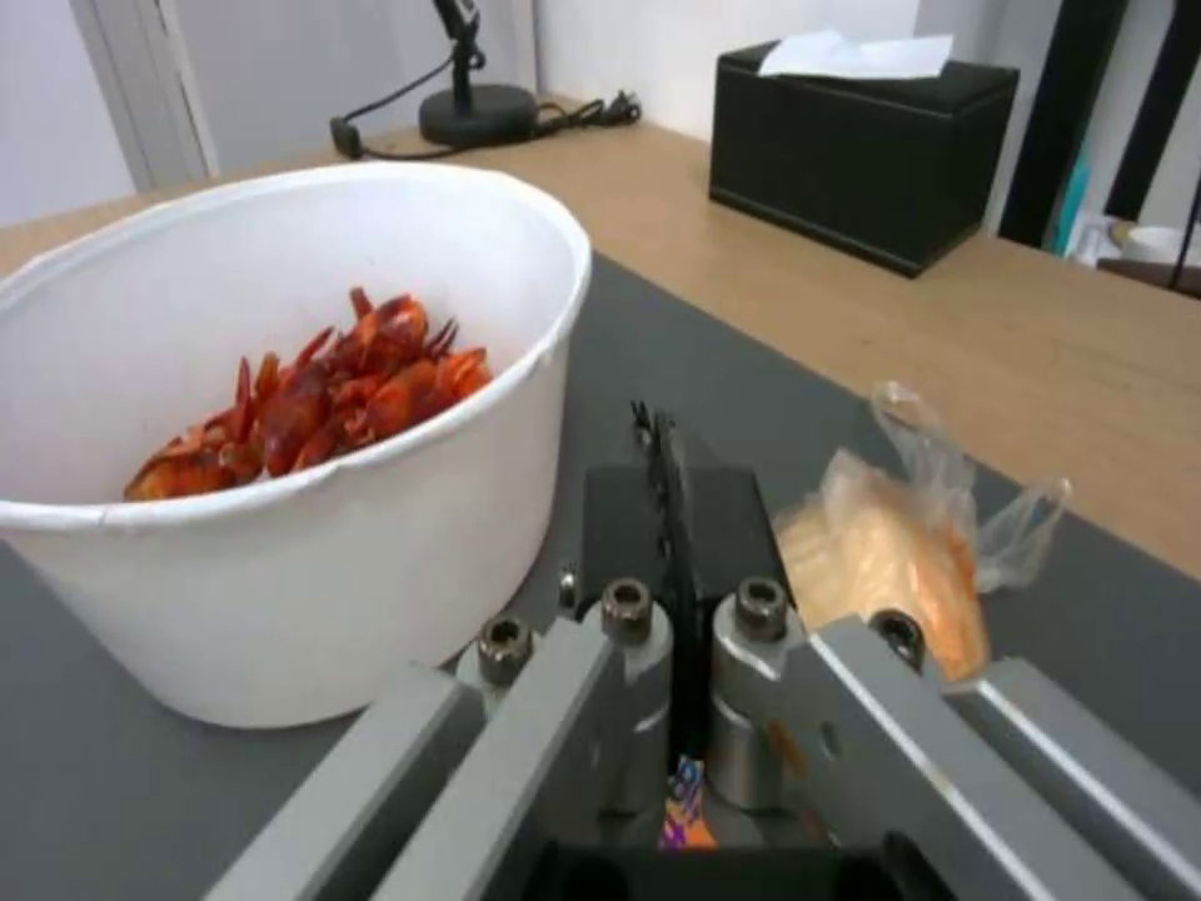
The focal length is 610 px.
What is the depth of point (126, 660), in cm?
20.6
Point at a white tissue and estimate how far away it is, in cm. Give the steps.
Position in the image: (827, 54)
Opposite edges: (771, 52), (948, 57)
Size in the image = sqrt((948 - 771)^2 + (57 - 52)^2) = 177 px
Real size ≈ 13.4 cm
Depth = focal length * real size / size in the image = 610 * 13.4 / 177 = 46.2 cm
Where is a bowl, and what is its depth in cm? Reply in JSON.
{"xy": [264, 602], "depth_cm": 18.2}
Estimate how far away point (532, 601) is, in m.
0.26
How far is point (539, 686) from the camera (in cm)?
7.4
